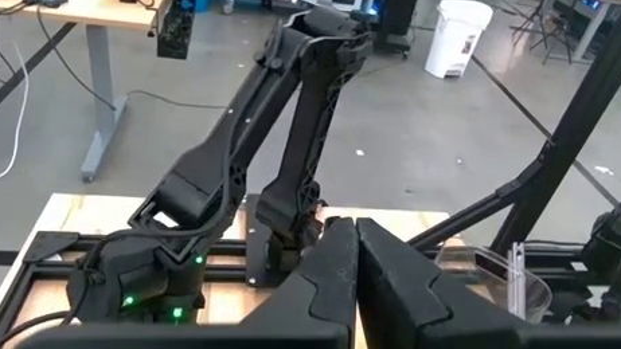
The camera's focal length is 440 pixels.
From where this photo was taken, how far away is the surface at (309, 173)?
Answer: About 2.0 feet from the camera.
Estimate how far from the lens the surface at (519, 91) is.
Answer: 12.6 feet, roughly.
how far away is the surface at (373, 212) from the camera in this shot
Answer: I'd estimate 2.9 feet.
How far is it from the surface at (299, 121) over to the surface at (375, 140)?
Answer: I get 7.3 feet.
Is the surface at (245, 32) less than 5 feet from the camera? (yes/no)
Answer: no
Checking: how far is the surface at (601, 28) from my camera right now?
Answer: Looks like 15.9 feet.
